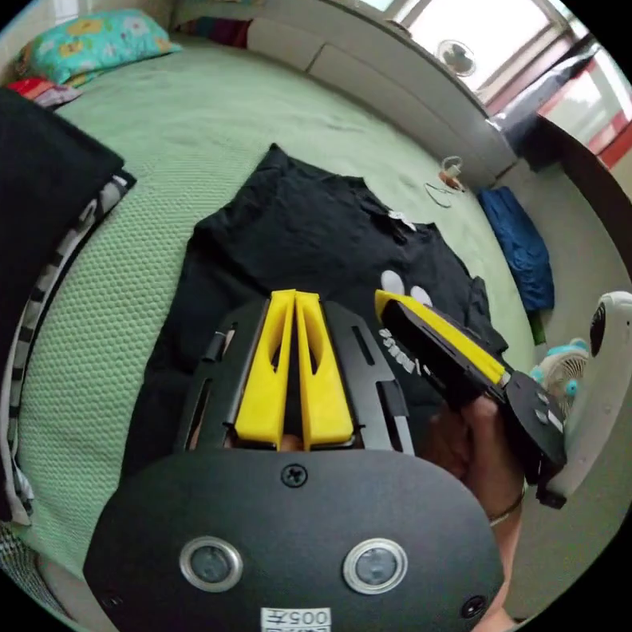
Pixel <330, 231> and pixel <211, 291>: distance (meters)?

About 0.190 m.

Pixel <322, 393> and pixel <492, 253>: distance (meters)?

About 1.108 m.

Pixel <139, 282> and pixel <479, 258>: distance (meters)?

About 0.904 m.

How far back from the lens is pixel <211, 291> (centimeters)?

About 20.6 cm.

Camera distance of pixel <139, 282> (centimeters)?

About 17.6 cm.

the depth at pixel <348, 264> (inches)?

About 12.0 in.

